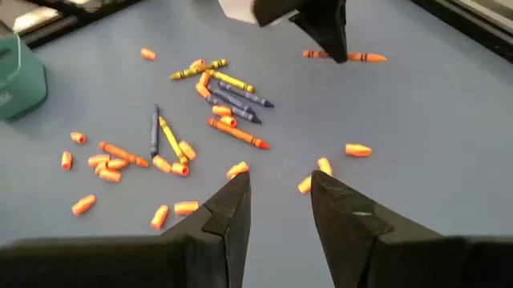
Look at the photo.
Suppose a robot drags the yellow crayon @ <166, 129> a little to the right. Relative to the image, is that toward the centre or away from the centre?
toward the centre
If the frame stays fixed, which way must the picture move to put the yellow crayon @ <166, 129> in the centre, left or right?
right
